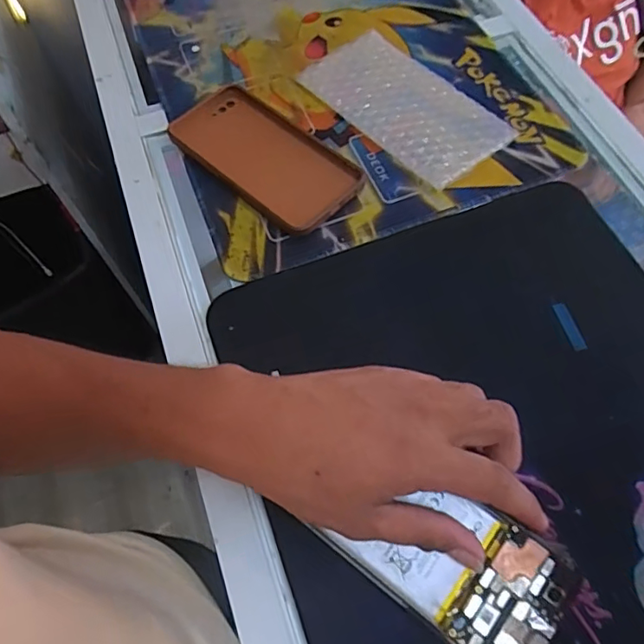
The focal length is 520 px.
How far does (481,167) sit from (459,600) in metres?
0.306

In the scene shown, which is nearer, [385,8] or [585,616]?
[585,616]

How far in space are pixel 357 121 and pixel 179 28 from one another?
20.8cm

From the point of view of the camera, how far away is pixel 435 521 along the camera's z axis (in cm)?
26.2

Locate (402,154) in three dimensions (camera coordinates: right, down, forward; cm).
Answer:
(6.4, -13.2, 41.4)

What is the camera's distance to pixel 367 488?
247 millimetres

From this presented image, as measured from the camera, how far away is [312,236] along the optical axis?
385mm

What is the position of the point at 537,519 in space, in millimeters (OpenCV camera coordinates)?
(113, 104, 274)

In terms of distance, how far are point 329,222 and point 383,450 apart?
0.197 metres

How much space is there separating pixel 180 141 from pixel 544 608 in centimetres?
39.5

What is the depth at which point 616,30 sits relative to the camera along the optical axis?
31.25 inches

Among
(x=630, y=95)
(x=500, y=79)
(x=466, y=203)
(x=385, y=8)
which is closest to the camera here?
(x=466, y=203)

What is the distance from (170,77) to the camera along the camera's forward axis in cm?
46.4

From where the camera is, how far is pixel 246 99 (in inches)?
17.35

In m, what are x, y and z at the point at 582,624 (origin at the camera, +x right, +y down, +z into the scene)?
(0.135, 0.157, 0.271)

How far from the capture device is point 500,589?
0.270 metres

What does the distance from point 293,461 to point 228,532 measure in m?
0.080

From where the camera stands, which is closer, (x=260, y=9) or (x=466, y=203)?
(x=466, y=203)

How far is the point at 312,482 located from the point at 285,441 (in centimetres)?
2.3

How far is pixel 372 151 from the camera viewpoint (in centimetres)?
41.7

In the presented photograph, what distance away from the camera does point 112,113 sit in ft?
1.495

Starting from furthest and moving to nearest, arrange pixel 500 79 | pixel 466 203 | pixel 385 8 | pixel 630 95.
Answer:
pixel 630 95, pixel 385 8, pixel 500 79, pixel 466 203

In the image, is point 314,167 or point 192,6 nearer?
point 314,167
